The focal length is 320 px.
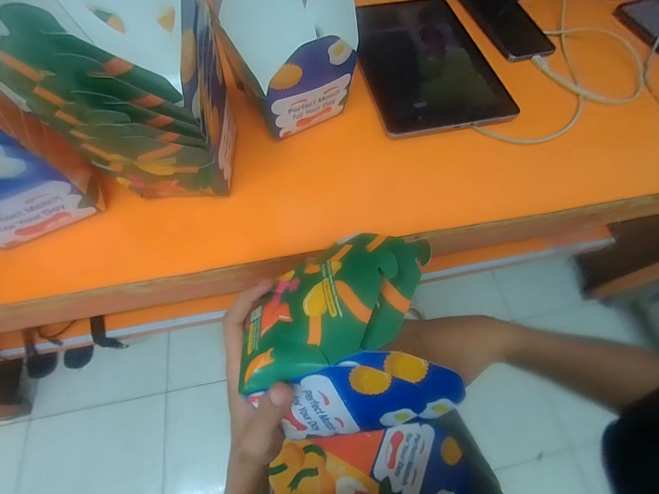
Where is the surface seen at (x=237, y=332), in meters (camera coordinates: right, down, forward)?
(-0.071, 0.066, 0.250)

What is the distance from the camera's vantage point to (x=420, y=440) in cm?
42.3

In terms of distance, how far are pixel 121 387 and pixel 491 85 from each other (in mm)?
1196

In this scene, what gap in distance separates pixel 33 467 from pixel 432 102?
134.5 cm

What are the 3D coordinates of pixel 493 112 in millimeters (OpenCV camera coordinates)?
(194, -159, 366)

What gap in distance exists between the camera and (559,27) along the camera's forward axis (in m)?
0.447

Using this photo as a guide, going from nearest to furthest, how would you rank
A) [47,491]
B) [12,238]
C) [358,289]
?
[358,289]
[12,238]
[47,491]

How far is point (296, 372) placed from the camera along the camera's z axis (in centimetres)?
20.5

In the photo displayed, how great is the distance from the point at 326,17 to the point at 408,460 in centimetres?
53.1

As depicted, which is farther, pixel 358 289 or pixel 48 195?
pixel 48 195

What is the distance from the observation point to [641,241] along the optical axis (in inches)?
34.78

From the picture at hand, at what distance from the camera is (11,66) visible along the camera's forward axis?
0.176m

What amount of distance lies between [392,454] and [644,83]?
589 millimetres

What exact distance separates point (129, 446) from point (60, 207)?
953 mm

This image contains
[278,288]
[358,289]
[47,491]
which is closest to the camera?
[358,289]

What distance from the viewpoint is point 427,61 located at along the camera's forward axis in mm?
403

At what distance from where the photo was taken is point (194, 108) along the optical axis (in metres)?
0.217

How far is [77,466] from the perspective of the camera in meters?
0.928

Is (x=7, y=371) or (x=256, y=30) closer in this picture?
(x=256, y=30)

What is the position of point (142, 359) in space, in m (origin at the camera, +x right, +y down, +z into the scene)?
(-0.566, 0.342, 0.993)

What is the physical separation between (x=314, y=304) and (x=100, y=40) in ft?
0.869

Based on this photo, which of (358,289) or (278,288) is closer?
(358,289)

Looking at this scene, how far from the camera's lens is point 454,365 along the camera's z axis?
8.74 inches
